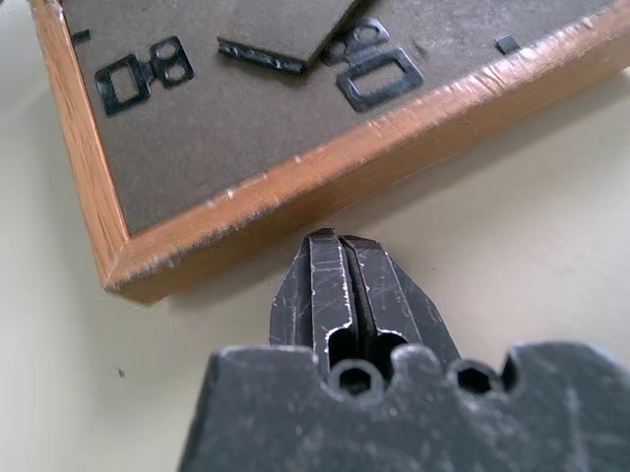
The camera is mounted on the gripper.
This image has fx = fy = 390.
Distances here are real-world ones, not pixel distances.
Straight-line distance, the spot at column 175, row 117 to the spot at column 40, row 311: 8 cm.
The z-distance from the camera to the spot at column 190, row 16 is 13 cm.
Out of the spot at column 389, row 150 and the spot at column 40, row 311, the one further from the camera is the spot at column 40, row 311.
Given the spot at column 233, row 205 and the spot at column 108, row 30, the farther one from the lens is the spot at column 108, row 30.
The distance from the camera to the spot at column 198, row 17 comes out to 13 cm.
